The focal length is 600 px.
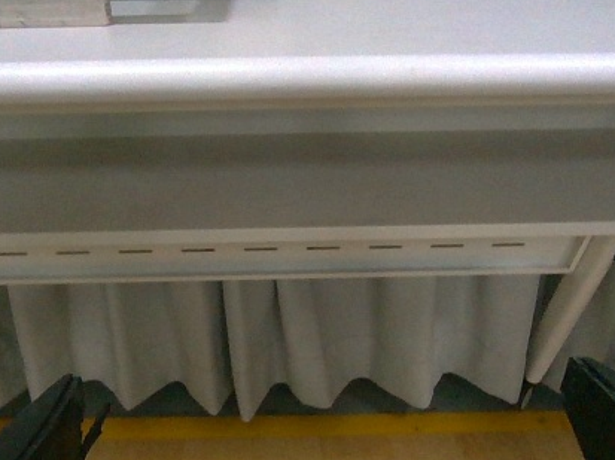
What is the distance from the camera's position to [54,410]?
0.084 m

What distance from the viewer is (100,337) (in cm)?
91.9

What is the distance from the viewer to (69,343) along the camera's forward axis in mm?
930

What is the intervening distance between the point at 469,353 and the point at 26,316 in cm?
70.2

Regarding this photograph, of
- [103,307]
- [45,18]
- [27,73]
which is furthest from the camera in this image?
[103,307]

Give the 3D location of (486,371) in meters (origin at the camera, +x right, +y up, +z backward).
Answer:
(0.282, -0.226, -0.967)

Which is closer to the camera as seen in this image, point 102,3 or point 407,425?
point 102,3

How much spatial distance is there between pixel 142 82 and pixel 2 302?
71.2cm

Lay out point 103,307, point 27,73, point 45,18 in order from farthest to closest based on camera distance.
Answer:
point 103,307 > point 45,18 > point 27,73

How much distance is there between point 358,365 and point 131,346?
0.369 m

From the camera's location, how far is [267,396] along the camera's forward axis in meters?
0.961

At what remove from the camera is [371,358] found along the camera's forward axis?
97.6 centimetres

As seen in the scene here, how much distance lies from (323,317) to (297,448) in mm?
204

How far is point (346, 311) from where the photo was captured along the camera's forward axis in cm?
93.4

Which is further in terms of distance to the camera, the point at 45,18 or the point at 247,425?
the point at 247,425

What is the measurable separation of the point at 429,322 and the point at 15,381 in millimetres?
691

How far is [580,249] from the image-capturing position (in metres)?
0.731

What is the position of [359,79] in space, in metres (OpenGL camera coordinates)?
(0.031, 0.092, -0.369)

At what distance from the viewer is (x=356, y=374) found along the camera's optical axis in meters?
0.991

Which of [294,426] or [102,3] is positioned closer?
[102,3]

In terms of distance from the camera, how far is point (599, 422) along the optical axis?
9.4 cm

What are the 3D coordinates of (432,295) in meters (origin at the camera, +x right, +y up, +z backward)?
(0.185, -0.099, -0.909)
